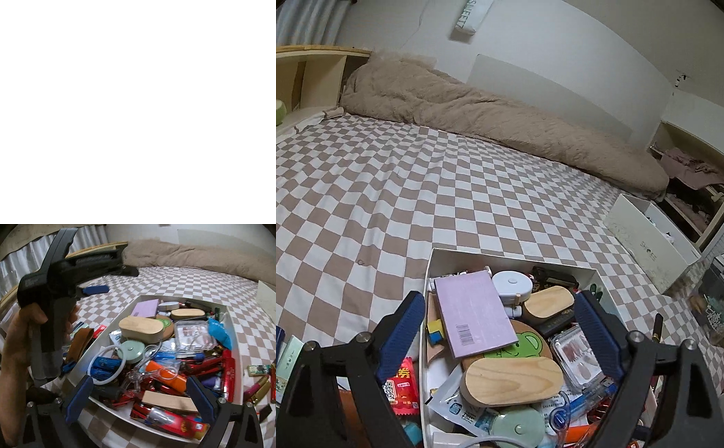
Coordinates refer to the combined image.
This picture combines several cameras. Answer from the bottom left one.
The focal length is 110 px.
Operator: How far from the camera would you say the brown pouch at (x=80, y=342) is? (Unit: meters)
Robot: That's 0.24 meters.
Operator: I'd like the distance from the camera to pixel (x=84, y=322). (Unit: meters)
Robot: I'd estimate 0.38 meters.
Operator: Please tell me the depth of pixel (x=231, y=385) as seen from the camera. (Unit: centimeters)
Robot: I'd estimate 11 centimeters.
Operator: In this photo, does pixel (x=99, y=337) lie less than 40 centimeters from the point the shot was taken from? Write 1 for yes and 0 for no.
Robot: 1
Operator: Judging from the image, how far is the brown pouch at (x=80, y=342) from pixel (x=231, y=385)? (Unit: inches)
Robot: That's roughly 12 inches.
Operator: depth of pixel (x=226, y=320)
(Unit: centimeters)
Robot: 22 centimeters.
